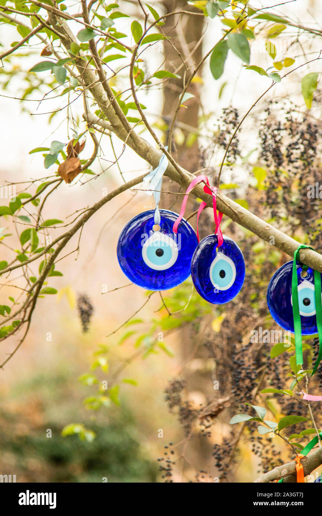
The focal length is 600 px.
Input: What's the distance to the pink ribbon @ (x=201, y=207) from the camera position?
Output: 74.3 cm.
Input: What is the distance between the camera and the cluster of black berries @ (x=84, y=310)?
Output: 120.1 cm.
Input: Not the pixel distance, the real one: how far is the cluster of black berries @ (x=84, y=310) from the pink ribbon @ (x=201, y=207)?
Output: 52.7 cm.
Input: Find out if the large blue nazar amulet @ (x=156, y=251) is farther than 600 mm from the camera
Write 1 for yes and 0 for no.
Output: 1
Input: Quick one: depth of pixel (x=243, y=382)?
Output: 103.2 cm.
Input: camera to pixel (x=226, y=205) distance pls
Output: 73.9 cm.
